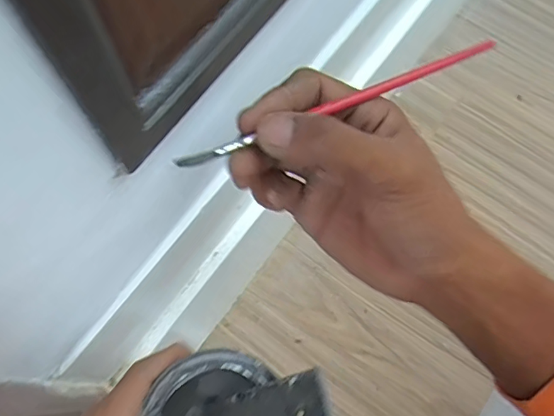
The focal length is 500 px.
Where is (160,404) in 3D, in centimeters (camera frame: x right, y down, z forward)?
(-5.1, 8.6, 21.7)

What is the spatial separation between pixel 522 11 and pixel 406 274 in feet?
2.269

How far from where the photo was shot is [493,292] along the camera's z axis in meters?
0.252

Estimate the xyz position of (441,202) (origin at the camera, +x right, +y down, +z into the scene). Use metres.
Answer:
(0.077, -0.003, 0.231)

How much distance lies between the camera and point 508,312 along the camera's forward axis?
25.6 cm

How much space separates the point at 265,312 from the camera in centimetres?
61.0

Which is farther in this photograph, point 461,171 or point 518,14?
point 518,14

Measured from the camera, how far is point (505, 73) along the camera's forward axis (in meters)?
0.739

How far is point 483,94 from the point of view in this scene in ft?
2.351

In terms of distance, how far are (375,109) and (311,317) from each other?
1.311ft

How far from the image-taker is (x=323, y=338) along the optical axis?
601 mm

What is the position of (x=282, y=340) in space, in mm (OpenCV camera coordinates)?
(7, 160, 599)

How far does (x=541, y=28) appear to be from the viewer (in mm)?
761

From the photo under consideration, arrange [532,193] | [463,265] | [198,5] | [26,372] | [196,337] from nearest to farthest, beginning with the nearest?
1. [198,5]
2. [463,265]
3. [26,372]
4. [196,337]
5. [532,193]

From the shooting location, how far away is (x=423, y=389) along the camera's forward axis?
0.577 meters

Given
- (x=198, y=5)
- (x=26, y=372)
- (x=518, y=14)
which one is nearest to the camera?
(x=198, y=5)

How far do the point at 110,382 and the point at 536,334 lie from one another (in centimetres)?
31.3

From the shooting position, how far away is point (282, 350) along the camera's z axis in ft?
1.951

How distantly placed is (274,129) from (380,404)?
1.513 feet

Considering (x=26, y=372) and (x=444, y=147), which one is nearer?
(x=26, y=372)

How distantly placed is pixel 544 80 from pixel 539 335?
60.3 centimetres

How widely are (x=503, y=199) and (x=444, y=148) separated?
10.5 cm

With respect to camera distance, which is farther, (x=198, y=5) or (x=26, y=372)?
(x=26, y=372)
